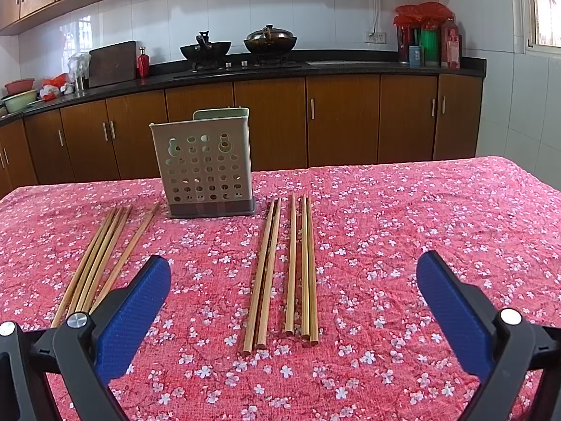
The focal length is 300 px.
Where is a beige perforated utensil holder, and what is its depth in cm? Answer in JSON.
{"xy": [202, 156], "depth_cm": 38.6}
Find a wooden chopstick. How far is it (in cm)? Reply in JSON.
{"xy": [277, 204], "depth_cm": 44.7}
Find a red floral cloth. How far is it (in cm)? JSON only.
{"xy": [360, 405], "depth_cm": 16.1}
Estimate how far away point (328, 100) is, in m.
1.577
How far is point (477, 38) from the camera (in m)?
1.586
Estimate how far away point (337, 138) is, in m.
1.665
